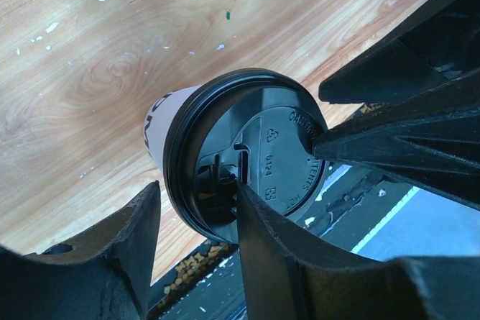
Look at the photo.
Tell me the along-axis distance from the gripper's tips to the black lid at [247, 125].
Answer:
~0.6 in
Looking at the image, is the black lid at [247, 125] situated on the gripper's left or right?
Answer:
right
